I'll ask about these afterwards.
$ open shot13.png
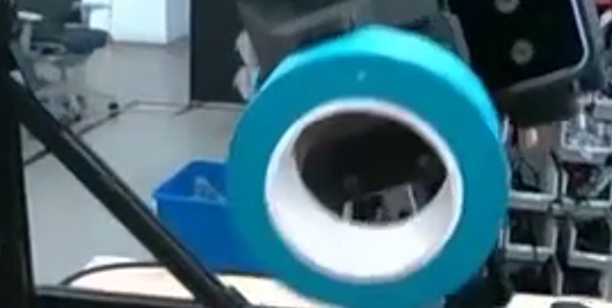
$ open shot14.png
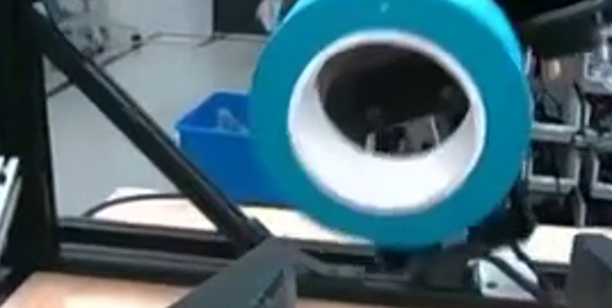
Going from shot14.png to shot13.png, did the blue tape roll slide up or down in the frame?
Down.
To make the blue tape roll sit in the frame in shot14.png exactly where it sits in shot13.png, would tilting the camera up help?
Yes.
